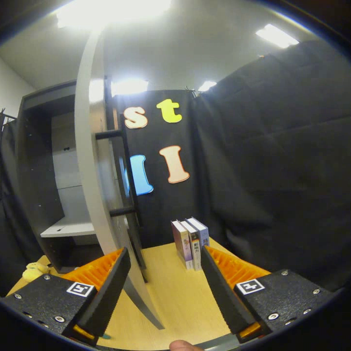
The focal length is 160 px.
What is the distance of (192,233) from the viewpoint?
1.799ft

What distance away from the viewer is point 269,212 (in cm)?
81.0

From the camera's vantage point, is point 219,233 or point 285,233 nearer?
point 285,233

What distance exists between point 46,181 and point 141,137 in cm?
76.2

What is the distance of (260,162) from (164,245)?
802mm

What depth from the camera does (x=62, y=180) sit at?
634mm

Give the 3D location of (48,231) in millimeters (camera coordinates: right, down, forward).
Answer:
(-470, 232, 421)

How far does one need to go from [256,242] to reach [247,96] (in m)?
1.08

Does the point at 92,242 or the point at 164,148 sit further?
the point at 164,148

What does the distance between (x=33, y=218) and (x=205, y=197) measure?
3.630ft

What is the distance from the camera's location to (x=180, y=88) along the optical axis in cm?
126.2

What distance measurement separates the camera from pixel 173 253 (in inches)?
30.45

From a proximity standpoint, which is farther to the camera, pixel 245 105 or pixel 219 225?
pixel 219 225

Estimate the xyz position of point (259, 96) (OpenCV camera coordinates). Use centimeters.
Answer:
(49.4, -52.6, 72.2)

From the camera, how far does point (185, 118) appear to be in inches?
48.85

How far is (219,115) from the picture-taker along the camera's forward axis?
1.07m

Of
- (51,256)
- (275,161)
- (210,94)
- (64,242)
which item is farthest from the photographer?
(210,94)

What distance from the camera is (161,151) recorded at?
115.2cm

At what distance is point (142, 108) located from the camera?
3.775 ft

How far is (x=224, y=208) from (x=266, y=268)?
24.15 inches

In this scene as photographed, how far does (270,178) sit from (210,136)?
58.2cm

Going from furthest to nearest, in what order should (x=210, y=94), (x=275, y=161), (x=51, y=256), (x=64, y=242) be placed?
1. (x=210, y=94)
2. (x=275, y=161)
3. (x=64, y=242)
4. (x=51, y=256)

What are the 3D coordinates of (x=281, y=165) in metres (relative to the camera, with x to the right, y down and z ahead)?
(0.569, -0.067, 0.720)
